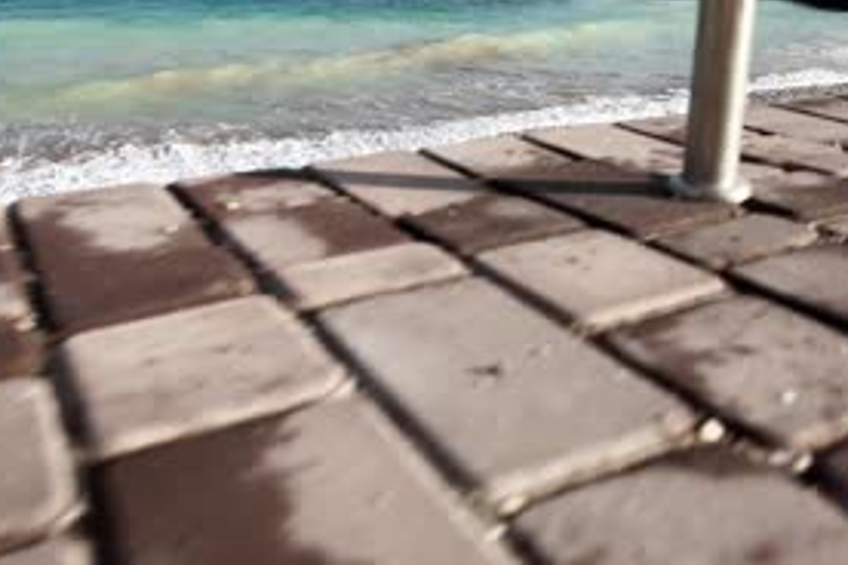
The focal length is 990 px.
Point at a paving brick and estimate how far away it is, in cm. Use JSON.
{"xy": [505, 388], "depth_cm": 38.1}
